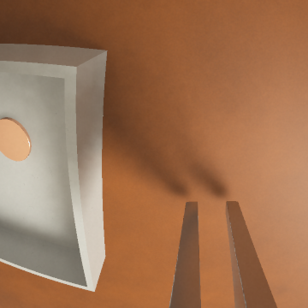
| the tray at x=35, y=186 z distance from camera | 14.4 centimeters. |
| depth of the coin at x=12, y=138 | 12.6 centimeters. |
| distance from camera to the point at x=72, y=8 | 9.3 centimeters. |
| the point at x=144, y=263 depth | 17.2 centimeters. |
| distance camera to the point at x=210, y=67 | 9.8 centimeters. |
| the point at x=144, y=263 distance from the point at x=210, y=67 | 13.6 centimeters. |
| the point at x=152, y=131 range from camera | 11.7 centimeters. |
